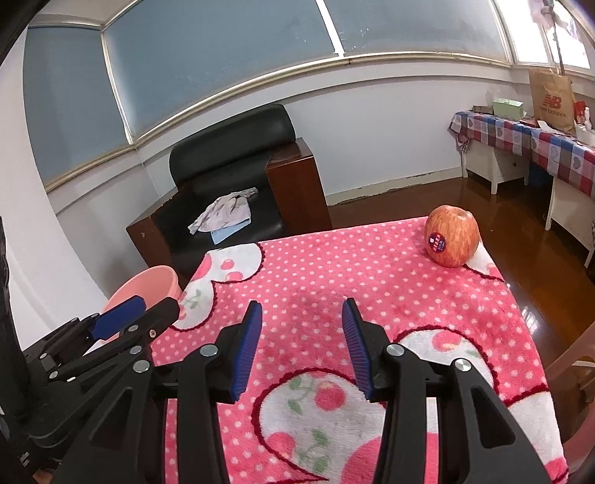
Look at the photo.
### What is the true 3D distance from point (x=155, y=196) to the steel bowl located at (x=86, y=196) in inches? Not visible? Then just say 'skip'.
skip

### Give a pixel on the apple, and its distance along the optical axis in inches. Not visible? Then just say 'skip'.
(x=452, y=236), 9.5in

